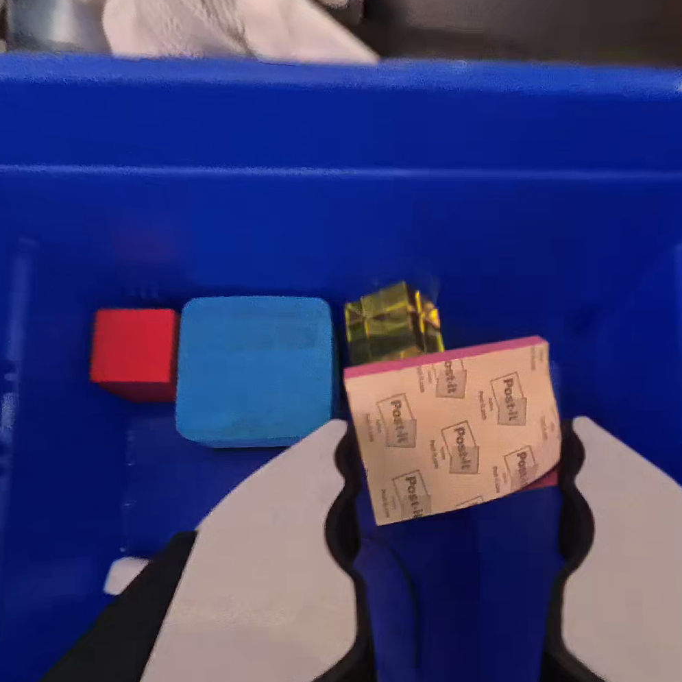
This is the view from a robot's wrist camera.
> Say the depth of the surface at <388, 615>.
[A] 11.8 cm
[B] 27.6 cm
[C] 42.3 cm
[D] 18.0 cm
[D]
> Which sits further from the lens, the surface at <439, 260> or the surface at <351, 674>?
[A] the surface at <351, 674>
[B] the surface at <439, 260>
[B]
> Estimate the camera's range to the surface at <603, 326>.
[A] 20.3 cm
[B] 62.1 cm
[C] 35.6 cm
[A]
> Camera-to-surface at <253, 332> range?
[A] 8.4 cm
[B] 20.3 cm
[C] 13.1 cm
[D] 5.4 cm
[B]
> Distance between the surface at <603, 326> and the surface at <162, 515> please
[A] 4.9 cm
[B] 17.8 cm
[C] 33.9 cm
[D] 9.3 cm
[B]
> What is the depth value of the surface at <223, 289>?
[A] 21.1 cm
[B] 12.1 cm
[A]
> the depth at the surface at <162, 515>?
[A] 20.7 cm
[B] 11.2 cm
[A]
